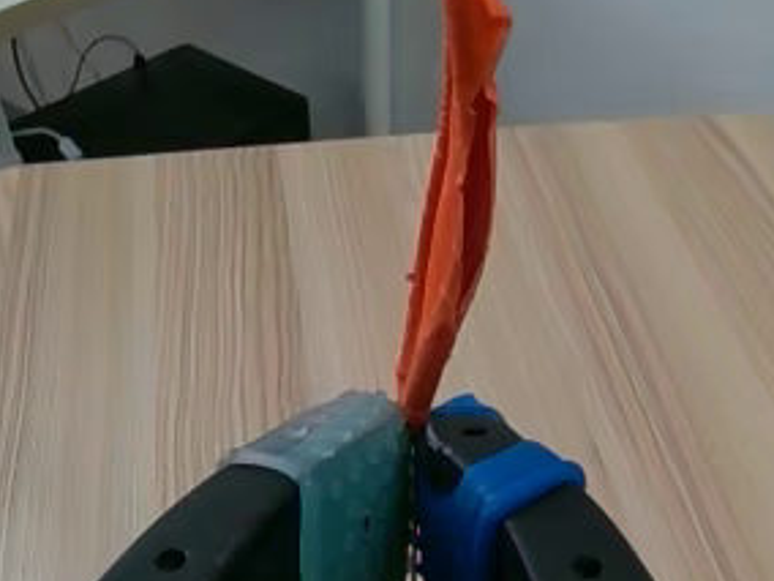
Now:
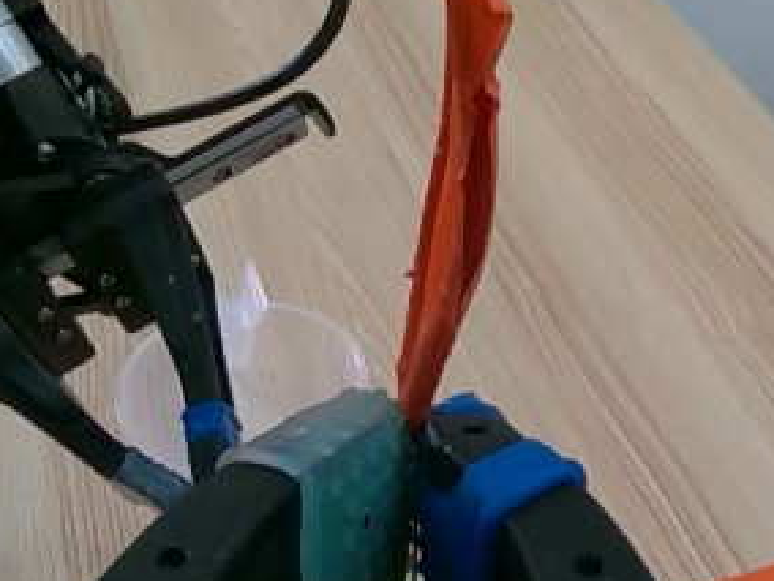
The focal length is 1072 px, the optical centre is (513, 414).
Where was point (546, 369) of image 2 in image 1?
out of view
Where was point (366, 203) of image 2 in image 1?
hidden
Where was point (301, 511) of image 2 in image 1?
on the gripper
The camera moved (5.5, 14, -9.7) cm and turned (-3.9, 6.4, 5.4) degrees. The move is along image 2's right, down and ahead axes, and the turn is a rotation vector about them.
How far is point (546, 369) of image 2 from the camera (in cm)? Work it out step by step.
Match in image 1: out of view, so can't triangulate
Depth by eye ≈ 54.6 cm
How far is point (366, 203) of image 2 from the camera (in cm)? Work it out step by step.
Match in image 1: hidden, so can't triangulate
Depth by eye ≈ 62.7 cm
